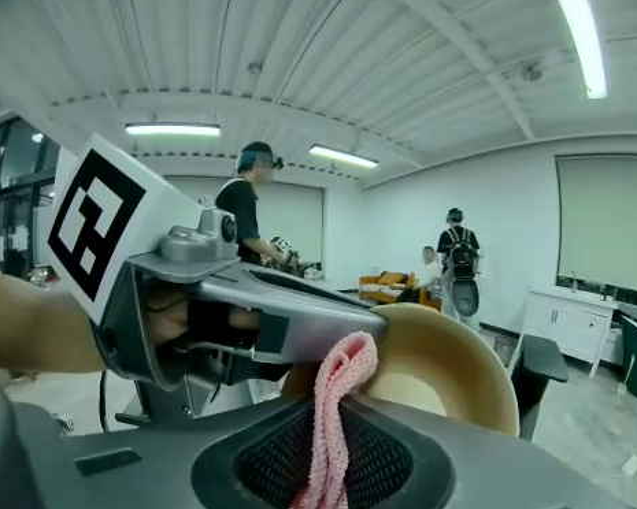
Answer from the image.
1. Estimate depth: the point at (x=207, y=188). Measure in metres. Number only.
3.94
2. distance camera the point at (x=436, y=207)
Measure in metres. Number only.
3.46
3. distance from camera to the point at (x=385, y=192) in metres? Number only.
4.59
